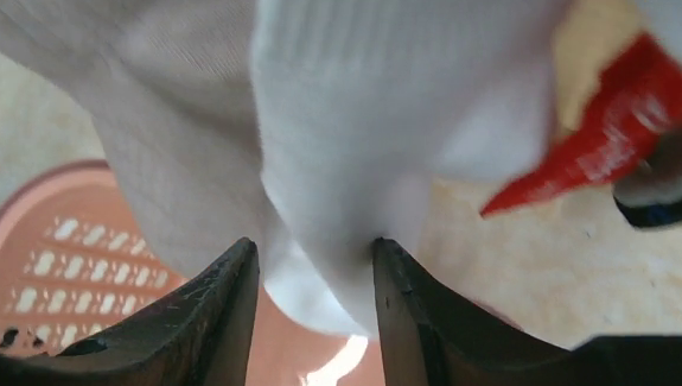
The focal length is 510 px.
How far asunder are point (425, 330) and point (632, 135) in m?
0.082

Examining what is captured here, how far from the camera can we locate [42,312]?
29.7cm

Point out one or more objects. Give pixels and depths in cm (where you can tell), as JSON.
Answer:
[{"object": "hanging white sock", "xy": [399, 67]}, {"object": "pink slotted basket", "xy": [65, 258], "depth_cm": 29.6}]

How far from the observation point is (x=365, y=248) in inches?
6.17

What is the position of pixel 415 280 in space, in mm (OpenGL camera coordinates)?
(15, -18, -107)

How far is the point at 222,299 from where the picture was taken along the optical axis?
0.331 ft

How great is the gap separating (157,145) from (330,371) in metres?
0.251

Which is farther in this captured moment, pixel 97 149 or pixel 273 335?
pixel 97 149

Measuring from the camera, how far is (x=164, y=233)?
216 millimetres

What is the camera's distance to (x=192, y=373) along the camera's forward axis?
0.073 m

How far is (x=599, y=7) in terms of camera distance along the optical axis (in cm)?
40.5

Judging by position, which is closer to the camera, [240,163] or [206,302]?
[206,302]

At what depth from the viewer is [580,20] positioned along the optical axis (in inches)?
15.95

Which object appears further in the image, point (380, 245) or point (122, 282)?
point (122, 282)

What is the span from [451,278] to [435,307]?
0.994 feet

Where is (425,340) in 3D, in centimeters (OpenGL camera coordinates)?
(1.3, -2.3, -8.0)

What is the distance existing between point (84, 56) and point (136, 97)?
2.1cm

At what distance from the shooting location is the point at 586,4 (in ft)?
1.335
